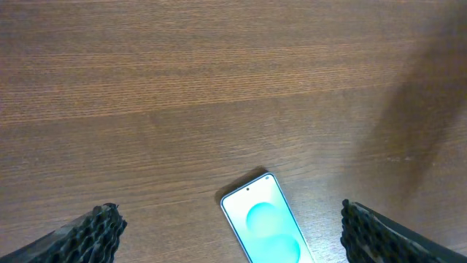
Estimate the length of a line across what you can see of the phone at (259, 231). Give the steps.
Real size ≈ 6.9 cm
Edges: (239, 241), (293, 216)
Apparent size = √((293 - 239)² + (241 - 216)²) = 60 px
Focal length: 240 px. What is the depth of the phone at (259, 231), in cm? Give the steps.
Distance from the camera = focal length × real size / apparent size = 240 × 6.9 / 60 = 27.6 cm
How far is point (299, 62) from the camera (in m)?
0.291
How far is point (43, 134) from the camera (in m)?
0.234
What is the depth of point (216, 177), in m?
0.270
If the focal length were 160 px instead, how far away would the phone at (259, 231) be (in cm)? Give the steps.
Distance from the camera = focal length × real size / apparent size = 160 × 6.9 / 60 = 18.4 cm
